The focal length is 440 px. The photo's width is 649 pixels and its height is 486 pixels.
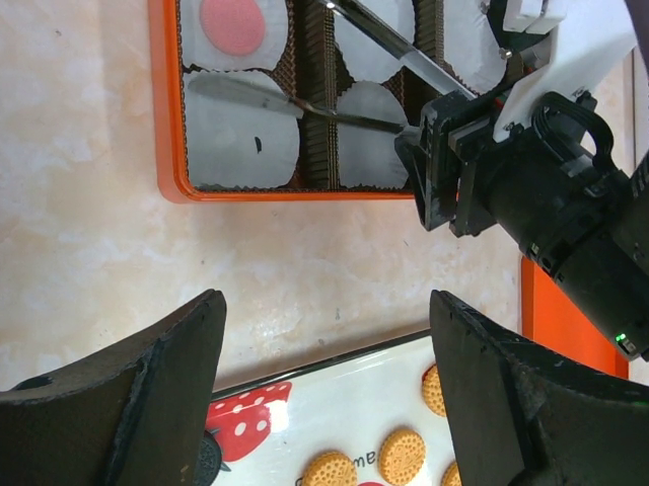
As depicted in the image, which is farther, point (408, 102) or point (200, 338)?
point (408, 102)

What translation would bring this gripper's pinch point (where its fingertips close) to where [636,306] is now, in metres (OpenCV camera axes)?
(0.129, 0.007, 0.030)

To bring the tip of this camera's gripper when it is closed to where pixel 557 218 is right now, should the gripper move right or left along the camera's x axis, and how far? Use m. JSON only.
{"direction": "right", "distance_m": 0.109}

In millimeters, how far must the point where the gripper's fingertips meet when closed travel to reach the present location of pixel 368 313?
232

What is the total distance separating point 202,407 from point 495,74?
0.407 meters

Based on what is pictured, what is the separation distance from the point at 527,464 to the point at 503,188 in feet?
0.577

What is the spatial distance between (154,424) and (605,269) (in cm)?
18.7

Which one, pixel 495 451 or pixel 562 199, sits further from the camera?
pixel 562 199

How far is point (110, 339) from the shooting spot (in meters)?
0.273

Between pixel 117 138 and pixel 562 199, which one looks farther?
pixel 117 138

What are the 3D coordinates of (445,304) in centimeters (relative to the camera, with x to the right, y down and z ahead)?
(3.6, 1.8, 13.2)

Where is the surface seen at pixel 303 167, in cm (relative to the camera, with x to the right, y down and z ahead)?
(-1.5, -5.5, 31.7)

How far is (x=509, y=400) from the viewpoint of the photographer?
82 mm

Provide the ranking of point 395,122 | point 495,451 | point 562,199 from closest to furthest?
point 495,451 < point 562,199 < point 395,122

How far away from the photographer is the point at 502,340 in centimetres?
10.1

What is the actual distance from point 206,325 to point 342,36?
0.943 feet

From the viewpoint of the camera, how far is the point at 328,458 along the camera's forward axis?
0.347 m

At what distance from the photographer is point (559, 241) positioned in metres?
0.204

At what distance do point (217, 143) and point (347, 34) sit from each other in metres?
0.140

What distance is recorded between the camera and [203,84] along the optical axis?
0.289 m

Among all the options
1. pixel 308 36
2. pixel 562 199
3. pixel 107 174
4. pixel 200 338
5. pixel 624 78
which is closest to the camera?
pixel 200 338

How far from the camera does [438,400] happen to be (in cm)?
39.6

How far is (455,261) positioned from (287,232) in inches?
7.21

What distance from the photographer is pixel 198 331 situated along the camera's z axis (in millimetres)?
118

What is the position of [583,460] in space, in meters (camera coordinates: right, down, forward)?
(0.035, 0.030, 0.059)

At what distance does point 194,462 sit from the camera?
118 mm

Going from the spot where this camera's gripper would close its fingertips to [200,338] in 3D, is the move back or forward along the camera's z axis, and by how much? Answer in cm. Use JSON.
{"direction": "back", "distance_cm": 2.9}
